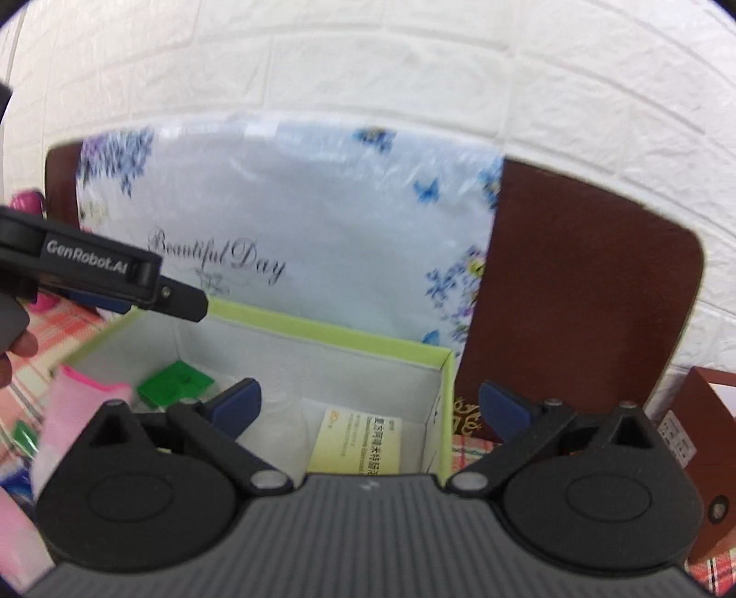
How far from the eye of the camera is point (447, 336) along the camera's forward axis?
0.874 feet

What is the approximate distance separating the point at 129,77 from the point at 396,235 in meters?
0.37

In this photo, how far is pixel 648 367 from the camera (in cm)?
23.0

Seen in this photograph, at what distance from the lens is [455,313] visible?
25.8 cm

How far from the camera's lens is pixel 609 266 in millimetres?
215

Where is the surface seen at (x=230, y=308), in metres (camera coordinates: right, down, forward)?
(-0.123, 0.010, 0.288)

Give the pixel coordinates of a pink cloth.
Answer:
[78, 414]

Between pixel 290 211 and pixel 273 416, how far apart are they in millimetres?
178

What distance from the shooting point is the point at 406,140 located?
0.732 feet

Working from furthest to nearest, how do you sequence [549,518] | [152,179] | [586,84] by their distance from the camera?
1. [152,179]
2. [586,84]
3. [549,518]

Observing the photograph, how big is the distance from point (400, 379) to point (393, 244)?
110 mm

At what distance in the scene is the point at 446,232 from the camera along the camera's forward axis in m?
0.24

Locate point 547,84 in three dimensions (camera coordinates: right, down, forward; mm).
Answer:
(136, -162, 196)

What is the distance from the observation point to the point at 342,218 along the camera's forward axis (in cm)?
25.1

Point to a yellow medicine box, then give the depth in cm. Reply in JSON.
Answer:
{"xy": [357, 442], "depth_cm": 25.7}

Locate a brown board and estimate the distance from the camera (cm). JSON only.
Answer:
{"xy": [589, 285], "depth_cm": 22.4}

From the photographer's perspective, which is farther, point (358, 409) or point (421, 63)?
point (358, 409)

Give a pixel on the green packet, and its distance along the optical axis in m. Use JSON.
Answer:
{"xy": [177, 382], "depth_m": 0.278}

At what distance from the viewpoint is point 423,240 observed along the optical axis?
244 millimetres

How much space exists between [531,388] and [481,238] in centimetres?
14.0

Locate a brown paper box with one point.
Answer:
(704,428)

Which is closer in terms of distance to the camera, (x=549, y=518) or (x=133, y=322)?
(x=549, y=518)
